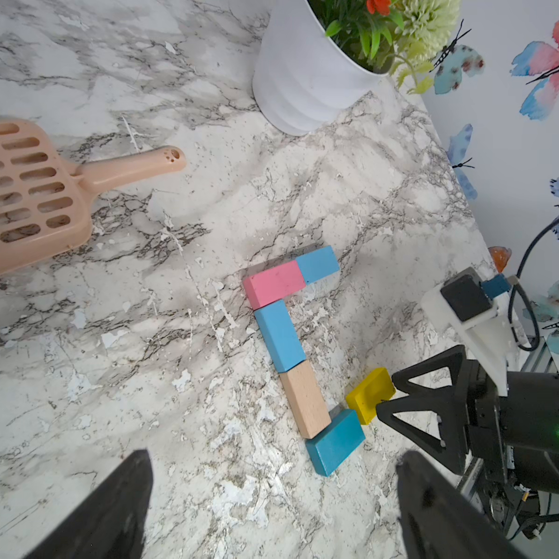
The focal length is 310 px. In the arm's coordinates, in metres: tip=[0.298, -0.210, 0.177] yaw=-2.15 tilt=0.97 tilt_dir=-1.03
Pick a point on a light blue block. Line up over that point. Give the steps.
Light blue block: pixel (278, 333)
Where the gripper would land: (150, 434)
Error right in the picture ≈ 0.099 m
Error up in the picture ≈ 0.077 m
Picture right, in the arm's axes = (cos(yaw), sin(yaw)) = (cos(-2.15), sin(-2.15)) = (-0.547, -0.837)
Picture up, in the arm's axes = (-sin(yaw), cos(yaw)) = (0.837, -0.547)
Move = error right · picture right + error up · picture up = 0.099 · (-0.547, -0.837) + 0.077 · (0.837, -0.547) = (0.010, -0.125) m
Target = tip + move = (0.298, -0.210) + (0.010, -0.125) = (0.308, -0.335) m
Length of the move = √(0.010² + (-0.125)²) = 0.125 m
Lined up to begin with (within 0.02 m)? 0.125 ≥ 0.02, so no
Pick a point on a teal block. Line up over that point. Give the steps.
Teal block: pixel (337, 443)
Where the gripper would land: (150, 434)
Error right in the picture ≈ 0.165 m
Error up in the picture ≈ -0.011 m
Picture right, in the arm's axes = (cos(yaw), sin(yaw)) = (cos(-2.15), sin(-2.15)) = (-0.547, -0.837)
Picture up, in the arm's axes = (-sin(yaw), cos(yaw)) = (0.837, -0.547)
Move = error right · picture right + error up · picture up = 0.165 · (-0.547, -0.837) + (-0.011) · (0.837, -0.547) = (-0.099, -0.132) m
Target = tip + move = (0.298, -0.210) + (-0.099, -0.132) = (0.199, -0.342) m
Length of the move = √((-0.099)² + (-0.132)²) = 0.165 m
Lined up to begin with (within 0.02 m)? 0.165 ≥ 0.02, so no
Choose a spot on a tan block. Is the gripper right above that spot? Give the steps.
Tan block: pixel (305, 399)
Where the gripper would land: (150, 434)
Error right in the picture ≈ 0.129 m
Error up in the picture ≈ 0.024 m
Picture right, in the arm's axes = (cos(yaw), sin(yaw)) = (cos(-2.15), sin(-2.15)) = (-0.547, -0.837)
Picture up, in the arm's axes = (-sin(yaw), cos(yaw)) = (0.837, -0.547)
Move = error right · picture right + error up · picture up = 0.129 · (-0.547, -0.837) + 0.024 · (0.837, -0.547) = (-0.050, -0.121) m
Target = tip + move = (0.298, -0.210) + (-0.050, -0.121) = (0.248, -0.331) m
Length of the move = √((-0.050)² + (-0.121)²) = 0.131 m
Lined up (within 0.02 m)? 0.131 ≥ 0.02, so no
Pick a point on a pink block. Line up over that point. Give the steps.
Pink block: pixel (274, 288)
Where the gripper would land: (150, 434)
Error right in the picture ≈ 0.094 m
Error up in the picture ≈ 0.116 m
Picture right, in the arm's axes = (cos(yaw), sin(yaw)) = (cos(-2.15), sin(-2.15)) = (-0.547, -0.837)
Picture up, in the arm's axes = (-sin(yaw), cos(yaw)) = (0.837, -0.547)
Move = error right · picture right + error up · picture up = 0.094 · (-0.547, -0.837) + 0.116 · (0.837, -0.547) = (0.046, -0.142) m
Target = tip + move = (0.298, -0.210) + (0.046, -0.142) = (0.344, -0.352) m
Length of the move = √(0.046² + (-0.142)²) = 0.149 m
Lined up to begin with (within 0.02 m)? 0.149 ≥ 0.02, so no
